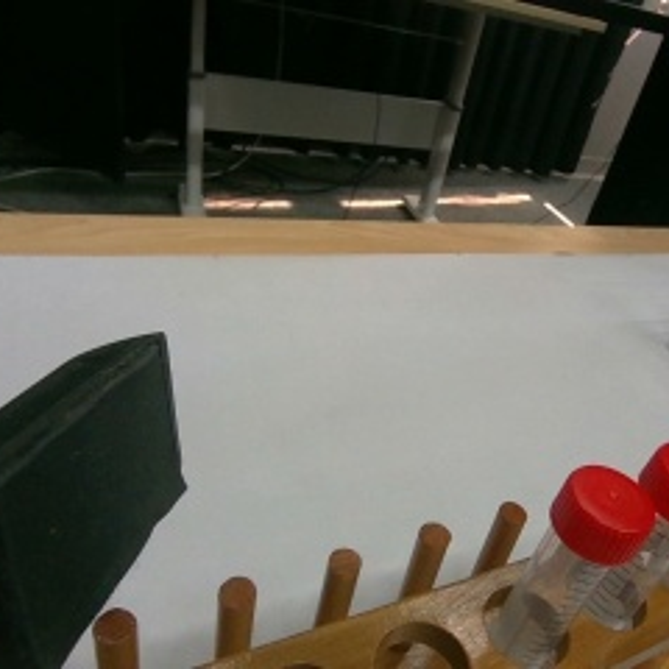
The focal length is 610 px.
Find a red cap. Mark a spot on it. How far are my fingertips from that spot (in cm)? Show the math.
Where the fingertips would meet: at (467, 375), depth ≈ 11.4 cm
Red cap: at (600, 508), depth ≈ 13.1 cm
Ahead = object depth − fingertip depth = 13.1 − 11.4 = 1.7 cm
Right of the fingertips ≈ 3.0 cm
Down from the fingertips ≈ 3.0 cm
Straight-line distance = √(ahead² + right² + down²) = √(1.7² + 3.0² + 3.0²) = 4.6 cm
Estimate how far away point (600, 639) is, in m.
0.16
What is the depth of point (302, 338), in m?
0.37
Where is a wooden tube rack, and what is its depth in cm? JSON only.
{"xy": [439, 620], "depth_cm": 15.2}
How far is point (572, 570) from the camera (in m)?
0.14
